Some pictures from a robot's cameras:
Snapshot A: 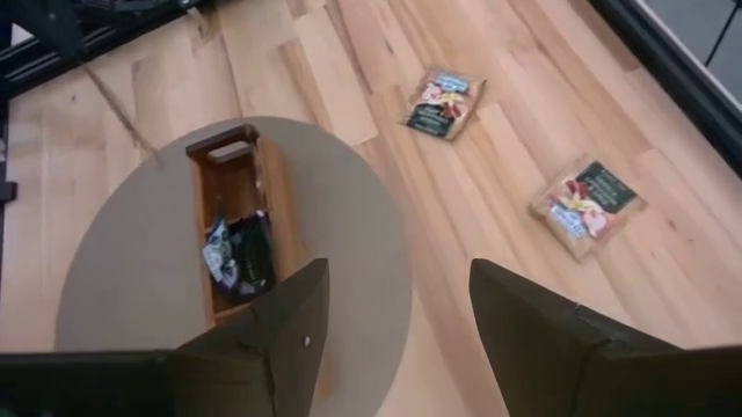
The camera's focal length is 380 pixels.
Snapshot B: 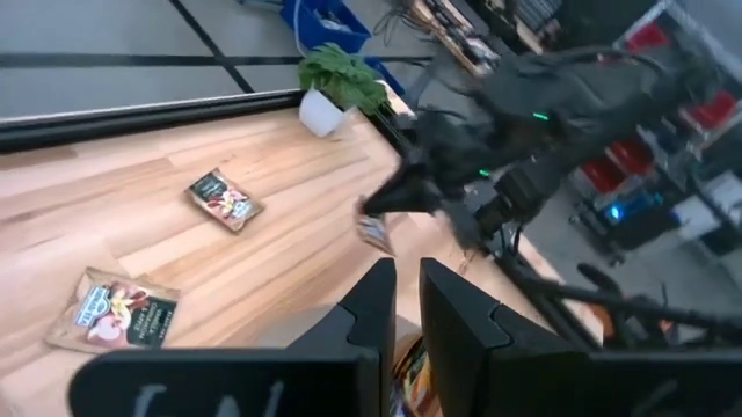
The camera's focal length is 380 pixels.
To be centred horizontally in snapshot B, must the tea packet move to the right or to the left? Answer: right
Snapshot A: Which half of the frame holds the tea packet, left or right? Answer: right
